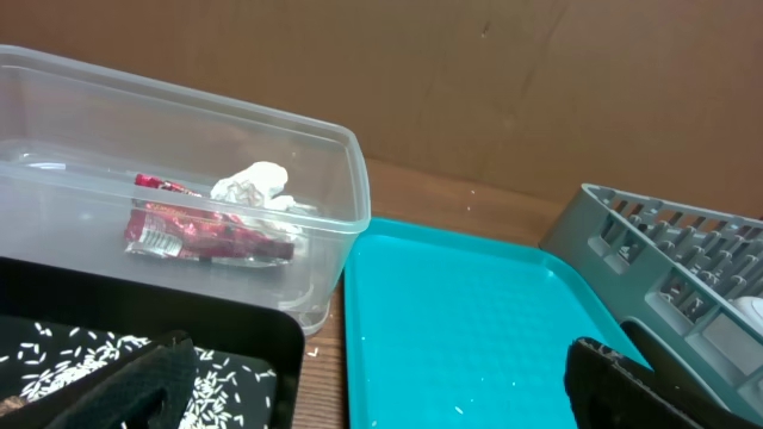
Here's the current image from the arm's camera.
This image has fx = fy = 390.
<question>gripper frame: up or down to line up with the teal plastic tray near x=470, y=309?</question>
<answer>down</answer>
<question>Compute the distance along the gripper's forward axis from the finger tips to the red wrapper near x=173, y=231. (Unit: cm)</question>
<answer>13.5 cm</answer>
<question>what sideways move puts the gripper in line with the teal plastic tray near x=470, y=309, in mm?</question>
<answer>87 mm right</answer>
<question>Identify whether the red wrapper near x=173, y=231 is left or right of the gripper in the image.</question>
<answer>left</answer>
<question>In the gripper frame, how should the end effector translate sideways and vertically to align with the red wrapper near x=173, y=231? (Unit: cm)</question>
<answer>12.7 cm left, then 4.0 cm down</answer>
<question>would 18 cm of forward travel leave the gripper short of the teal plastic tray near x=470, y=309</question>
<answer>yes</answer>
